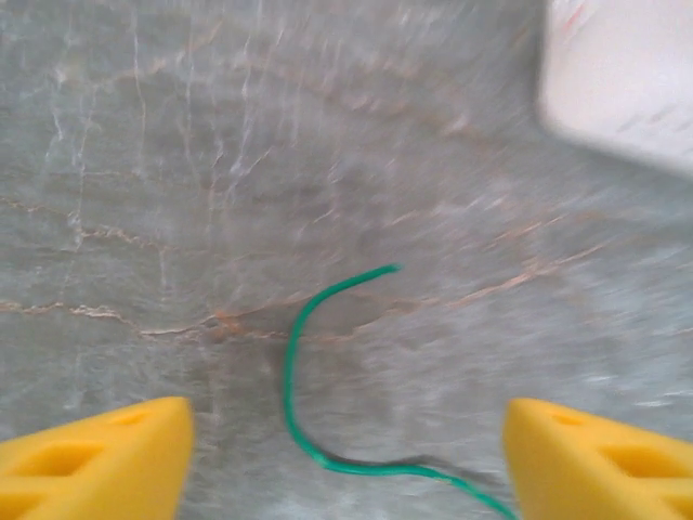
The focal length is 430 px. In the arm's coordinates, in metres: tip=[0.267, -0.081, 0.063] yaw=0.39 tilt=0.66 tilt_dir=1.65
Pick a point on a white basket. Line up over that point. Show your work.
White basket: at (617, 75)
Where the gripper would land: (311, 387)
Gap right in the image ≈ 0.090 m
Gap up in the image ≈ 0.097 m
Image right, in the arm's axes = (cos(yaw), sin(yaw)) = (cos(0.39), sin(0.39)) = (0.925, 0.380)
Image up, in the arm's axes = (-sin(yaw), cos(yaw)) = (-0.380, 0.925)
Move = gap right * image right + gap up * image up = 0.090 * (0.925, 0.380) + 0.097 * (-0.380, 0.925) = (0.046, 0.124) m
Target = tip + move = (0.267, -0.081) + (0.046, 0.124) = (0.313, 0.043) m
Distance to move = sqrt(0.046^2 + 0.124^2) = 0.132 m
Lined up before the move (within 0.02 m)? 0.132 >= 0.02, so no
